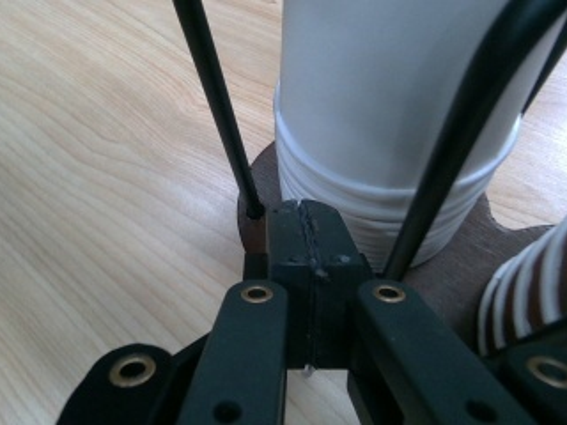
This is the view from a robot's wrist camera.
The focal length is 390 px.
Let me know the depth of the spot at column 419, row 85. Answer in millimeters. approximately 82 millimeters
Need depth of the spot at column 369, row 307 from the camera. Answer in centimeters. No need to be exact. approximately 7 centimeters
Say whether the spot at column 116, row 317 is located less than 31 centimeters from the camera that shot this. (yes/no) yes
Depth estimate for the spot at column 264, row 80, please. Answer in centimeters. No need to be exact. approximately 23 centimeters
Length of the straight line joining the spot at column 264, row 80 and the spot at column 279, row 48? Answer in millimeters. approximately 31 millimeters
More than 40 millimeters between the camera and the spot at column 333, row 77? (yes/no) yes
